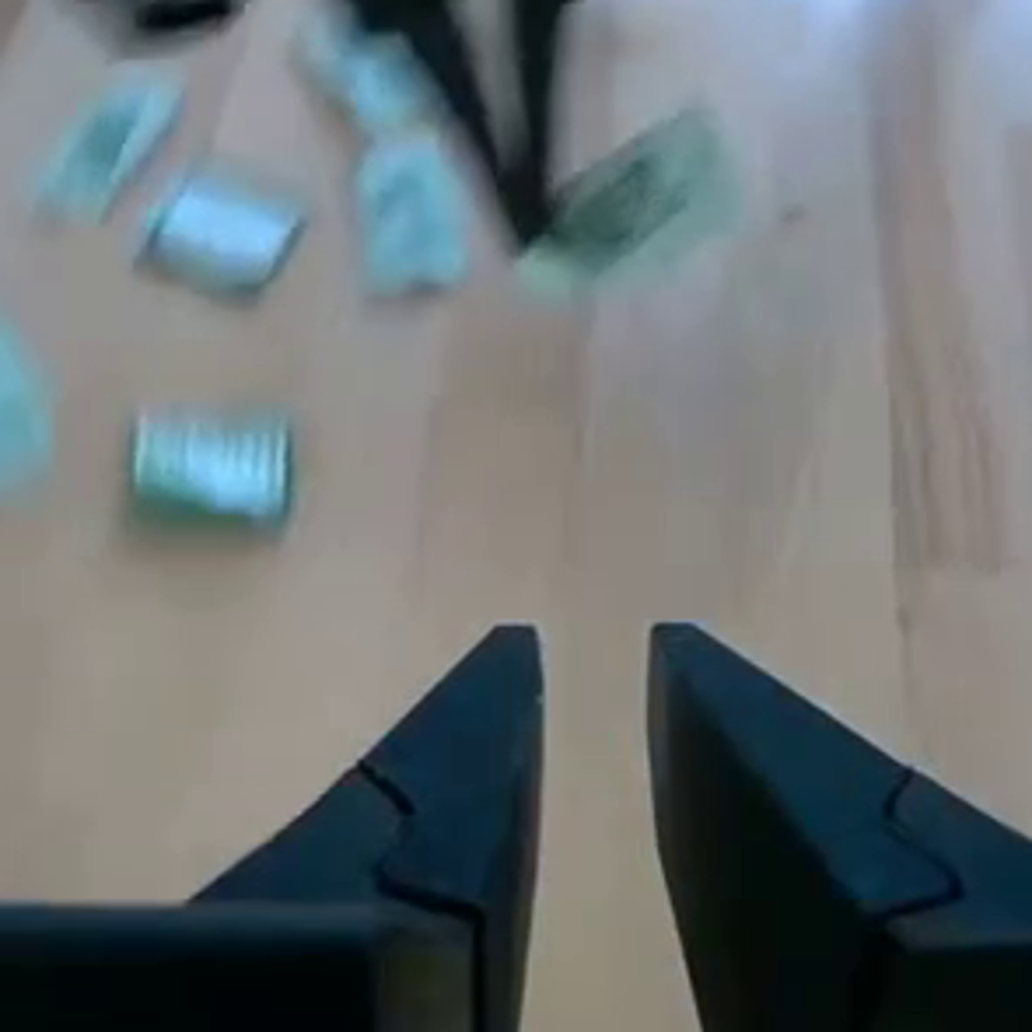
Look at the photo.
> What would you say the width of the green packet at (211,453) is? (in inches) Leave out the unit.
1.9
> Estimate how far from the lens the green packet at (211,453) is. (in inches) Leave out the unit.
13.6
